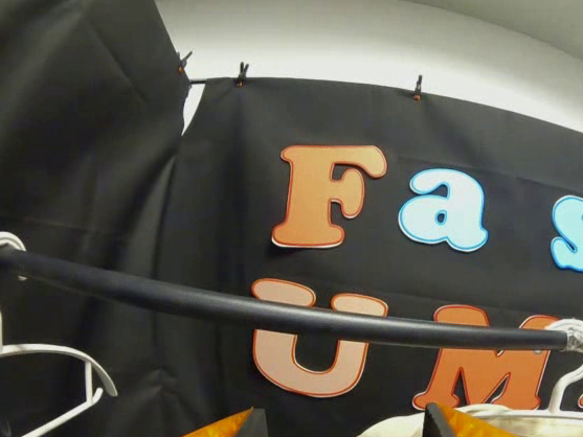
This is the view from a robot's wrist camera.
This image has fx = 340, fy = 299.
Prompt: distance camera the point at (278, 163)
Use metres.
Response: Roughly 0.913 m.

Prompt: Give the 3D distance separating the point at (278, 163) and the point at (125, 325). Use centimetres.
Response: Approximately 62.2 cm.

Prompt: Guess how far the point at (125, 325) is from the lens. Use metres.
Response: 0.704 m from the camera.

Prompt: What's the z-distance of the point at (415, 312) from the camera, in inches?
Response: It's 26.1 in away.

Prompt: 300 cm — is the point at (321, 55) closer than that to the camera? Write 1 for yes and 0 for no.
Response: 1

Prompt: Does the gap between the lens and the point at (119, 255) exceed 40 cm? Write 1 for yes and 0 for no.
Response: 1

